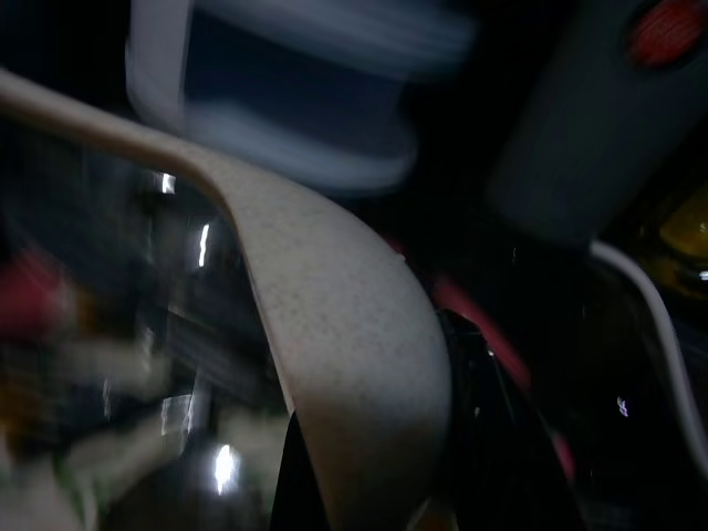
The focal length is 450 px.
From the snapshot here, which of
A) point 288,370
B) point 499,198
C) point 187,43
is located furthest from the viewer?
point 499,198

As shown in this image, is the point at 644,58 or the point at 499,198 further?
the point at 499,198

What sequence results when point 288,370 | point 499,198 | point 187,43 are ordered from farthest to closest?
1. point 499,198
2. point 187,43
3. point 288,370

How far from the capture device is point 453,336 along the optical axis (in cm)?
8.0

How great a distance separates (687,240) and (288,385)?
18.21 inches

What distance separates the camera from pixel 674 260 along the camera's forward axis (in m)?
0.416

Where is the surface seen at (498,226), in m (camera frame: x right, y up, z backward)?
(0.118, 0.033, -0.386)

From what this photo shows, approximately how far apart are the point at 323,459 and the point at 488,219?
35.4 cm

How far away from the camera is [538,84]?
1.159 ft

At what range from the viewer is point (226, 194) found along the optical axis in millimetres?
74

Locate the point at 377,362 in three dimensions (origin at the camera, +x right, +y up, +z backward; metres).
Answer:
(0.003, -0.014, -0.064)

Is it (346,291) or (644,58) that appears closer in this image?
(346,291)

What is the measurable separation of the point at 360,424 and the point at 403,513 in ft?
0.048

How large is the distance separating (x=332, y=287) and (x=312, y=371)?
0.013m

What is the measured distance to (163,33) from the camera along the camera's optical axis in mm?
269

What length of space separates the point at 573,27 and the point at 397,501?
360 mm

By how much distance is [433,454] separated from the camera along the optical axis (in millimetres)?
66

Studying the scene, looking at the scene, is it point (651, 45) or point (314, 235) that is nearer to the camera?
point (314, 235)

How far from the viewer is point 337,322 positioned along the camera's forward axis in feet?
0.212

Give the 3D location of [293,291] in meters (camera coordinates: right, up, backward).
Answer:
(-0.010, -0.004, -0.065)

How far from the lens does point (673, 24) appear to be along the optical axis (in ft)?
0.907

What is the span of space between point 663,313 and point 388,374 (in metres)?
0.398

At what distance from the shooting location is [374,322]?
0.067 metres
